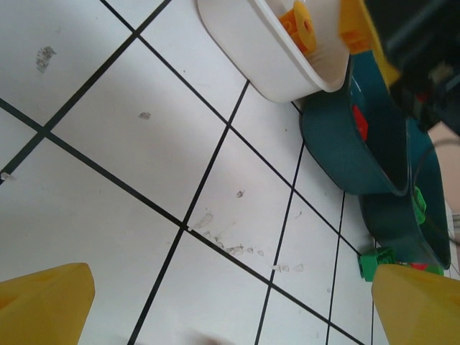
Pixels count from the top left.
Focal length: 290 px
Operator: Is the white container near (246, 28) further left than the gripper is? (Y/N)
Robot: N
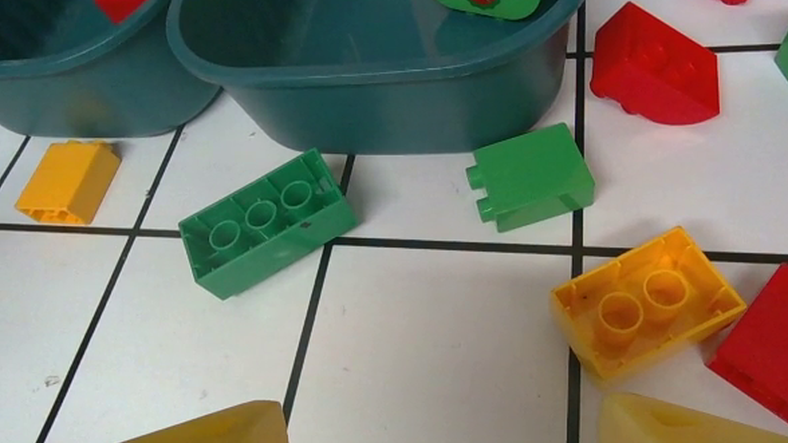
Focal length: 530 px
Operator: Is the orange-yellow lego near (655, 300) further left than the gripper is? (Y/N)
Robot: N
